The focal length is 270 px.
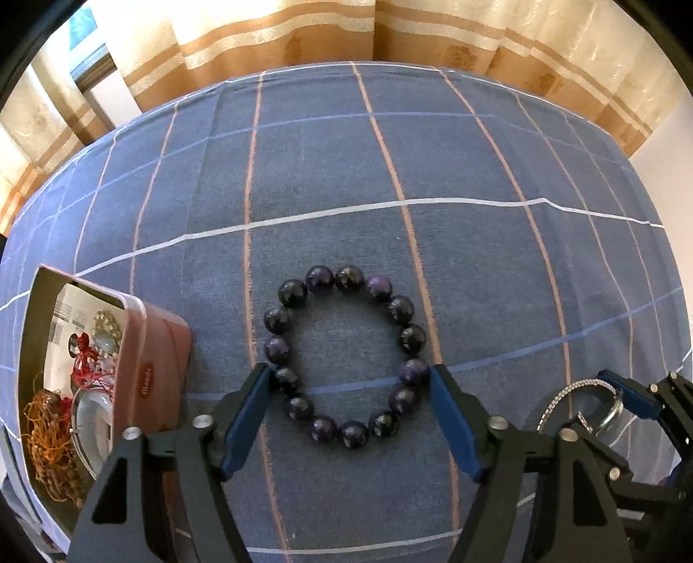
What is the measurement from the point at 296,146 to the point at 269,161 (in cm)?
2.1

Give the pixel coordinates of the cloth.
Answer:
(390, 173)

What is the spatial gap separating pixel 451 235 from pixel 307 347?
0.097 meters

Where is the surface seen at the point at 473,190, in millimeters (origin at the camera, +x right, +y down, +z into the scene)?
(79, -68, 146)

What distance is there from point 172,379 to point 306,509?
9.2 cm

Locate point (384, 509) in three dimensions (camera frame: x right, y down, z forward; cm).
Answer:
(1.7, 10.2, 9.9)

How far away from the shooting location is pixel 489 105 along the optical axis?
6.95 inches

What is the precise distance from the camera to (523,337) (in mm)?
121

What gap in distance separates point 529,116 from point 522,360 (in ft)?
0.825

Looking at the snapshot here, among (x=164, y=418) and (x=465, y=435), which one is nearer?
(x=465, y=435)

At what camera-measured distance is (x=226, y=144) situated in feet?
0.519

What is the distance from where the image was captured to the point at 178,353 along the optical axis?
11.1 centimetres

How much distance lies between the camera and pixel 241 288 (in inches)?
5.12

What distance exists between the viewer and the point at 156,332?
0.094 metres

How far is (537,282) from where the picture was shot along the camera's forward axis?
0.129 metres

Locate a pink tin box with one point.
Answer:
(108, 372)

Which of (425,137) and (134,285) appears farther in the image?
(425,137)

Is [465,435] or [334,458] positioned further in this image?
[334,458]

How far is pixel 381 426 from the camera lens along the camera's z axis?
0.107 meters
